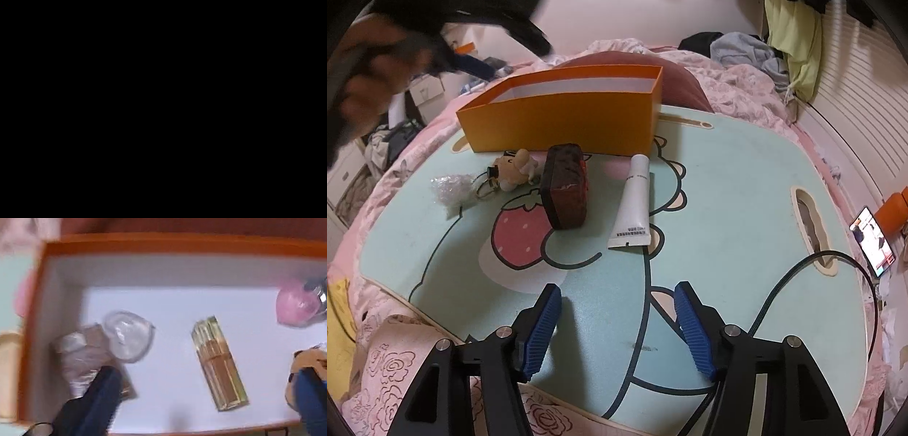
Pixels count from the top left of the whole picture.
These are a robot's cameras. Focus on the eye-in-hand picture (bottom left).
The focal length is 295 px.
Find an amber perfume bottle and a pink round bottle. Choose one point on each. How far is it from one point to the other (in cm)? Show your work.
Amber perfume bottle: at (220, 365), depth ≈ 21.5 cm
Pink round bottle: at (298, 305), depth ≈ 24.3 cm
Difference in the image plane ≈ 8.1 cm
Depth difference = 24.3 - 21.5 = 2.8 cm
Straight-line distance = √(difference in the image plane² + depth difference²) = √(8.1² + 2.8²) = 8.6 cm
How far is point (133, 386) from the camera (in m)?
0.206
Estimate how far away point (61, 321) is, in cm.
21.0
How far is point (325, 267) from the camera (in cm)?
23.6
